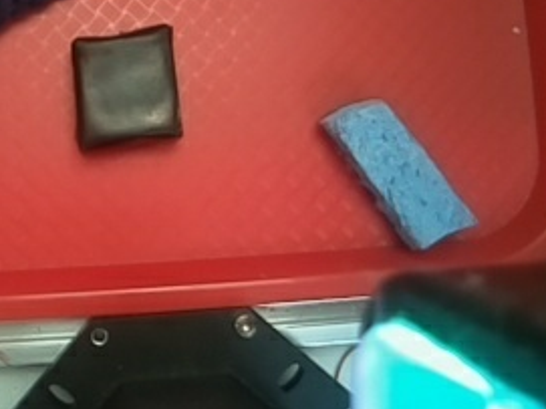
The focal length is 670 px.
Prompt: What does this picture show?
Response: A red tray holding a dark square item and a blue sponge is seen from above, with black gripper hardware and a glowing teal object at the bottom edge.

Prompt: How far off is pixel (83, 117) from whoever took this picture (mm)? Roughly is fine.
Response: 267 millimeters

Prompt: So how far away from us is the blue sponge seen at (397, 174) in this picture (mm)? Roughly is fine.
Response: 299 millimeters

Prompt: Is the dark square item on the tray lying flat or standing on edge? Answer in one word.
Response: Flat

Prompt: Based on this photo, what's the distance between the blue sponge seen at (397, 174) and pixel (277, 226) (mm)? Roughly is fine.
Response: 56 millimeters

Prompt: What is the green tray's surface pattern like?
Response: The tray is red, not green, and its surface has a crisscross diamond-like texture.

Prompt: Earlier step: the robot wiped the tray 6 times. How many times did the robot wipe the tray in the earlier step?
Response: The robot wiped the tray 6 times.

